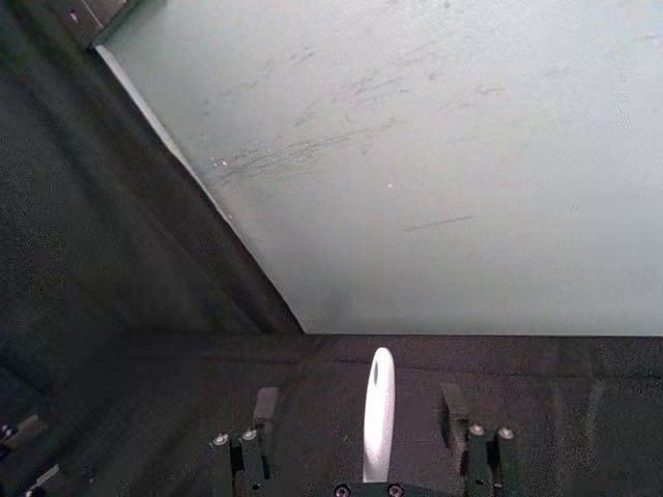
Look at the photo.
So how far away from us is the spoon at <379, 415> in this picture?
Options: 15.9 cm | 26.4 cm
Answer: 15.9 cm
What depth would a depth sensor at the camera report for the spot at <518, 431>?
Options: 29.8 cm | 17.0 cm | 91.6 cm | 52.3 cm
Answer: 29.8 cm
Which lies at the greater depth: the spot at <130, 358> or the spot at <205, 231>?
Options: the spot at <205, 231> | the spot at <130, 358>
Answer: the spot at <205, 231>
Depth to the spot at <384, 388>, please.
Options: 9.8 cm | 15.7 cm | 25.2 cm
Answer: 15.7 cm
